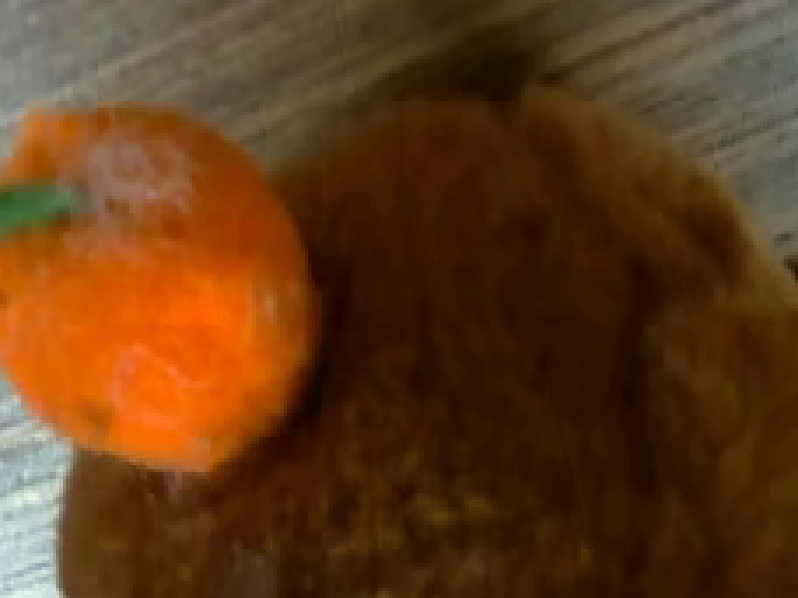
> If this image were projected onto a see-through screen, is the orange ball on the left or right for viewers on the projector's side?
left
> Which way must the camera pan, left or right, for the orange ball to arrive at the middle of the frame?
left
